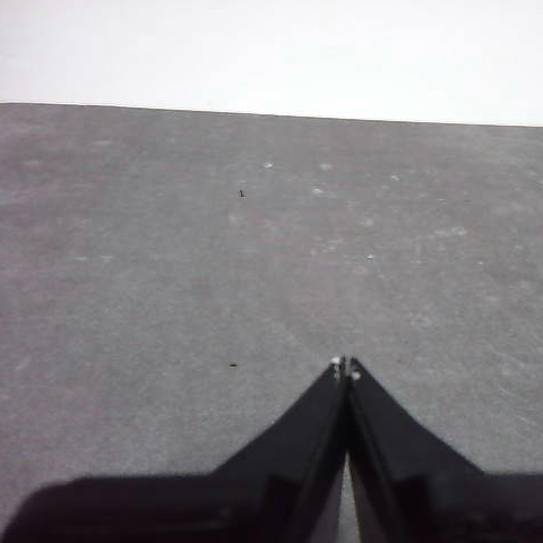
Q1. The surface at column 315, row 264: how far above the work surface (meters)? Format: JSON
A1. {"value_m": 0.000}

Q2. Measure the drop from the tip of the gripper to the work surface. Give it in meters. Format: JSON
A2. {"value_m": 0.126}

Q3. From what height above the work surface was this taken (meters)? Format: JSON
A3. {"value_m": 0.219}

